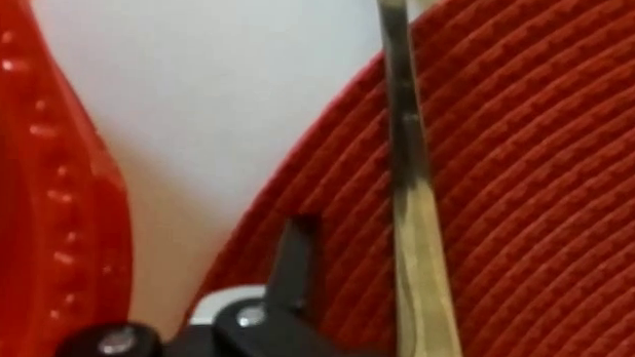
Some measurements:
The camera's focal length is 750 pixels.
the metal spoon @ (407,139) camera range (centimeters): 15.2
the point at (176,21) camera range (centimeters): 16.2
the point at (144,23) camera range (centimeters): 16.2
